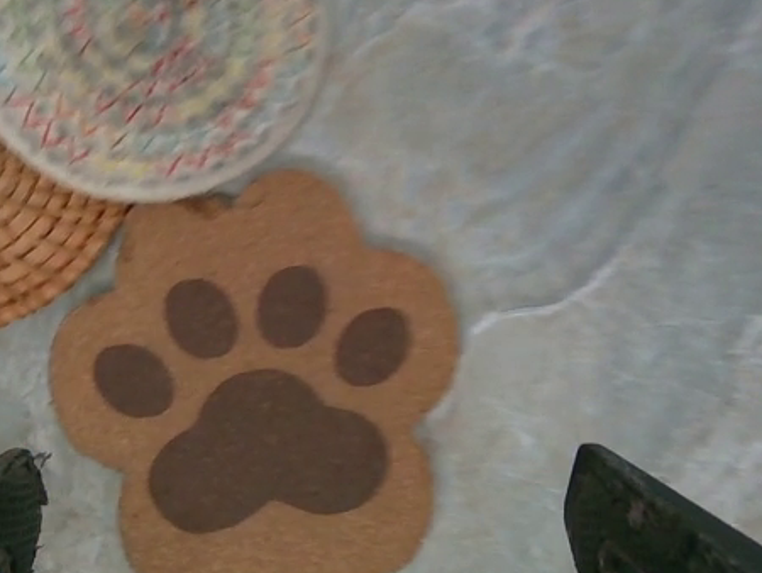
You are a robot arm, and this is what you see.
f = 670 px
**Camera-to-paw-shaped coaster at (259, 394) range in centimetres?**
Roughly 19.1cm.

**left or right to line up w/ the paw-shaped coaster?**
The paw-shaped coaster? left.

